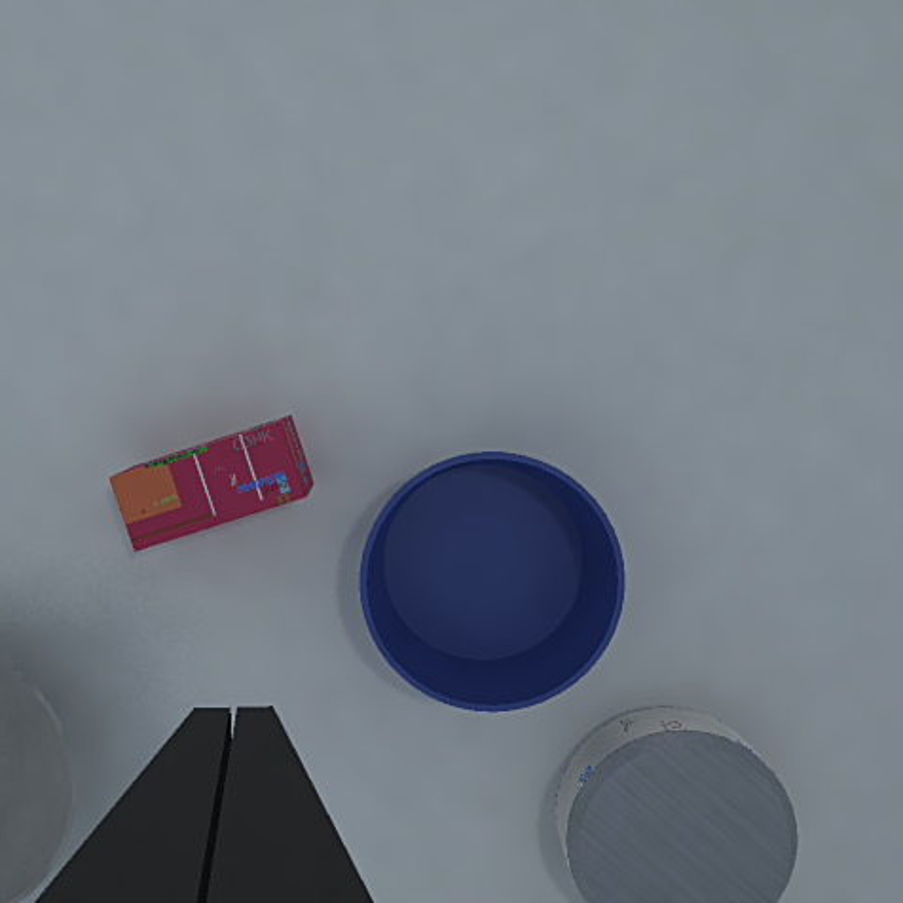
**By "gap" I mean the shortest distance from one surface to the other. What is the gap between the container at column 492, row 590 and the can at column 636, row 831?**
34mm

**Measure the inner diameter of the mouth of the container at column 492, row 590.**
90mm

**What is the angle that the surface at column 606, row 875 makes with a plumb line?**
90°

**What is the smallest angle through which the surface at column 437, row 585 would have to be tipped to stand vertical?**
90°

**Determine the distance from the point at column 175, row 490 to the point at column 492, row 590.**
130mm

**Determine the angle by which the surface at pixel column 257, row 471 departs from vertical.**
90°

